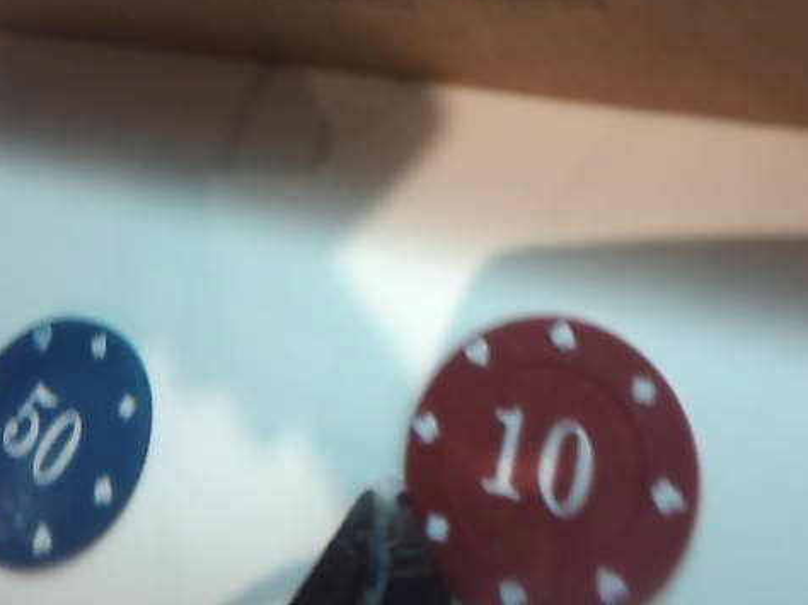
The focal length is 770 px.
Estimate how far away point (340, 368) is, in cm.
11.6
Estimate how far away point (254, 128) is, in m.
0.14
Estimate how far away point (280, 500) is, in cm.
11.3
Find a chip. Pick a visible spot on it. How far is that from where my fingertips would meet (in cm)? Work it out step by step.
Where the fingertips would meet: at (385, 495), depth ≈ 9.6 cm
Chip: at (553, 460), depth ≈ 10.1 cm
Ahead = object depth - fingertip depth = 10.1 - 9.6 = 0.5 cm
Right of the fingertips ≈ 2.1 cm
Down from the fingertips ≈ -0.2 cm
Distance = √(ahead² + right² + down²) = √(0.5² + 2.1² + (-0.2)²) = 2.2 cm
